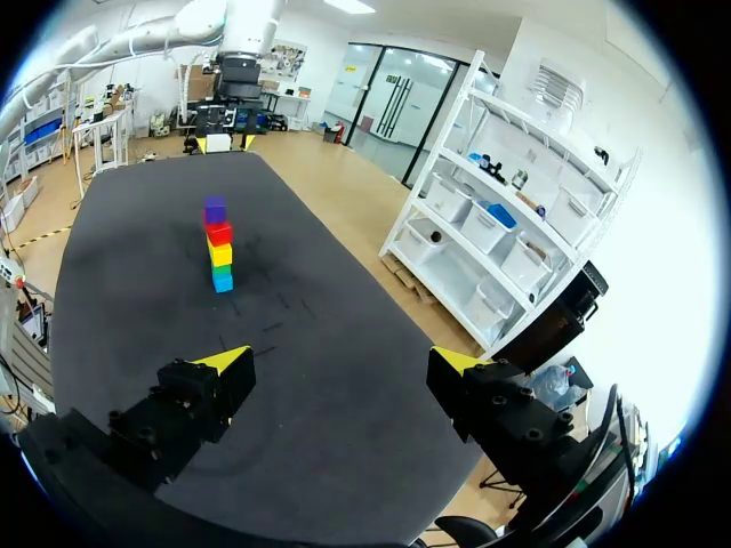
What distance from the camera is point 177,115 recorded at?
2253 mm

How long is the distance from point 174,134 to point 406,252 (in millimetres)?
3658

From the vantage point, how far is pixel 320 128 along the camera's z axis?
12.915 ft

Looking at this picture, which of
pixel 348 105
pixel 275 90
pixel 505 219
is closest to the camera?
pixel 505 219

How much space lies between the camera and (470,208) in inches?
54.90

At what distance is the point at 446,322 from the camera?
1596mm

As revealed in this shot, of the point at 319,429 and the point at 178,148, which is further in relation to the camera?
the point at 178,148

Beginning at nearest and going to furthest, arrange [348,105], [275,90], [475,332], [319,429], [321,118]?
[319,429], [475,332], [275,90], [348,105], [321,118]

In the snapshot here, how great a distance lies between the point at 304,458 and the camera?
231 millimetres

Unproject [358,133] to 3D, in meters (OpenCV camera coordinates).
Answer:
(0.139, -2.308, 3.739)

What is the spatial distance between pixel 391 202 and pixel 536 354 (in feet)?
7.242

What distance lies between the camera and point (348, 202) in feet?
7.865

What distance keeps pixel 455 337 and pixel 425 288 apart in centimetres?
42.2

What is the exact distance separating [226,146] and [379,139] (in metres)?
2.390

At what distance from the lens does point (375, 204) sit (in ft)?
8.394

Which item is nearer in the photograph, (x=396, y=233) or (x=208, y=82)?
(x=396, y=233)

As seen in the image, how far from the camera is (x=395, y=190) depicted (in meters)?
3.142

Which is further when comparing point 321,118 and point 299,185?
point 321,118

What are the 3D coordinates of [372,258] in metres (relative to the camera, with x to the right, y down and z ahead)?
(0.176, -0.058, 1.862)

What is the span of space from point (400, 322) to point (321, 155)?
3.277 m

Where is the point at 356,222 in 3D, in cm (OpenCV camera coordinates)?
(6.2, -39.9, 217.0)

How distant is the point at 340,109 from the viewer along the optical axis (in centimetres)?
374.5

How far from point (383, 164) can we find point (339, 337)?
3708 millimetres
